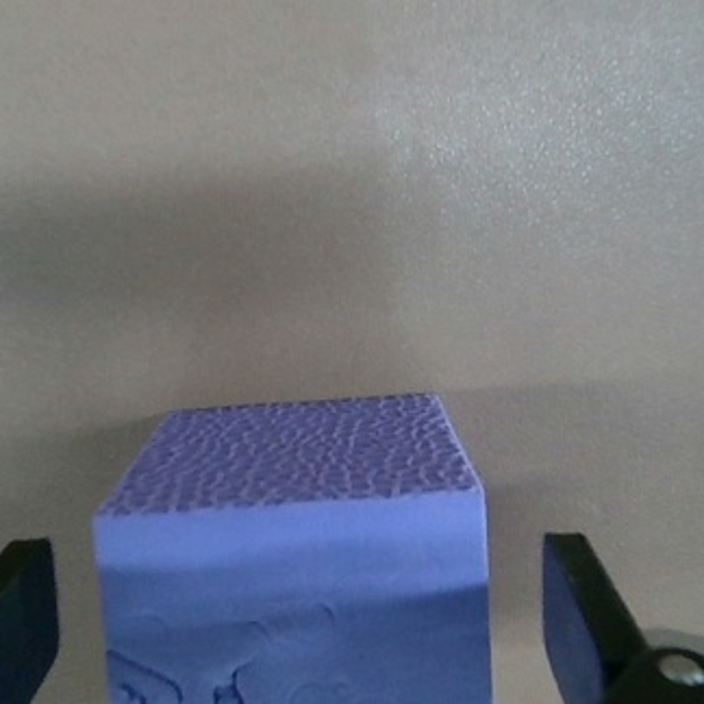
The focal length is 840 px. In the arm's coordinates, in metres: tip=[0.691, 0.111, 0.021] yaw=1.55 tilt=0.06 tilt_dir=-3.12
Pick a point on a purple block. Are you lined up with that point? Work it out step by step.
Purple block: at (294, 594)
Going straight down, the gripper lands at: (299, 552)
Offset right in the image ≈ 0.001 m
Offset up in the image ≈ 0.007 m (measured in the arm's xy plane; from this camera angle, the point appears below the landing spot)
Image right, in the arm's axes = (cos(yaw), sin(yaw)) = (cos(1.55), sin(1.55)) = (0.021, 1.000)
Image up, in the arm's axes = (-sin(yaw), cos(yaw)) = (-1.000, 0.021)
Move = offset right × image right + offset up × image up = 0.001 × (0.021, 1.000) + 0.007 × (-1.000, 0.021) = (-0.007, 0.001) m
Target = tip + move = (0.691, 0.111) + (-0.007, 0.001) = (0.684, 0.112) m
Distance to move = √((-0.007)² + 0.001²) = 0.007 m
Lined up (within 0.02 m)? 0.007 < 0.02, so yes
